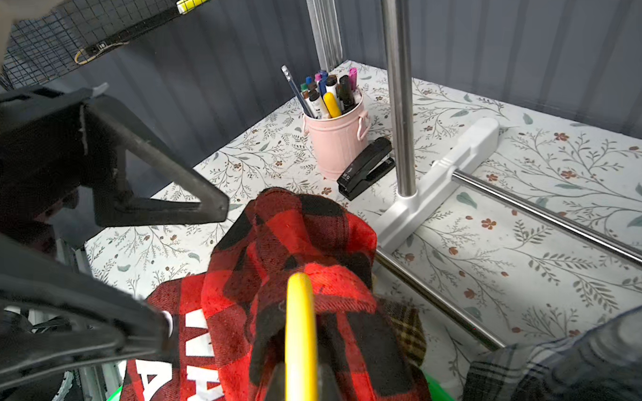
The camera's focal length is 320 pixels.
Q1. If you measured straight from the point at (92, 306) to the point at (594, 259) with a ruler, what would you get?
A1. 45.6 cm

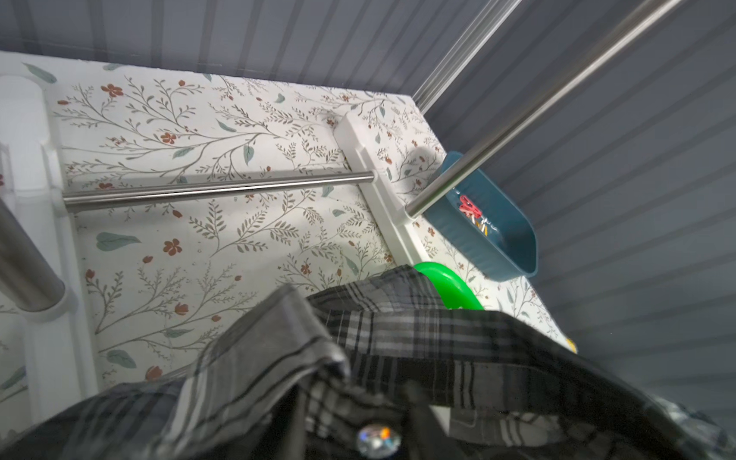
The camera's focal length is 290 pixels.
Q2. If you measured straight from the point at (64, 270) to the point at (10, 225) with a ruler, what would you get?
A2. 10.3 cm

